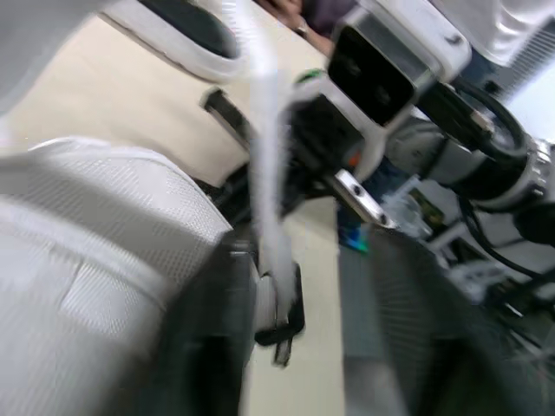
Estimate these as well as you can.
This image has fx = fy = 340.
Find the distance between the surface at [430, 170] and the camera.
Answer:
Roughly 252 millimetres from the viewpoint.
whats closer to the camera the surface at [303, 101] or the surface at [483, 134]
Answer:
The surface at [483, 134] is closer.
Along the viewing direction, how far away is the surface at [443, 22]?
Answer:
125 millimetres or so.
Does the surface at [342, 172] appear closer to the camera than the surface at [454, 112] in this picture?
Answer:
no
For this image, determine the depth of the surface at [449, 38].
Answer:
Roughly 124 millimetres from the viewpoint.
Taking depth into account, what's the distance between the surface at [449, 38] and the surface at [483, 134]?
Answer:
roughly 41 millimetres
